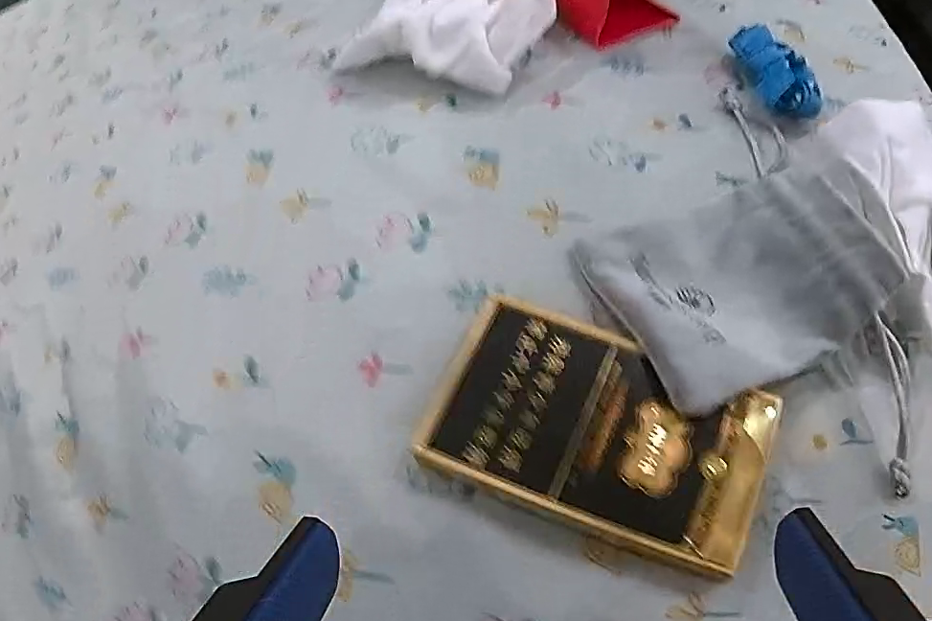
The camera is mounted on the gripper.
> If something struck the grey pouch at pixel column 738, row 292 on its right as seen in the photo, would the grey pouch move toward the middle or the edge of the frame?
The middle.
> Would a person facing the camera need to reach to their left to get the grey pouch?
Yes.
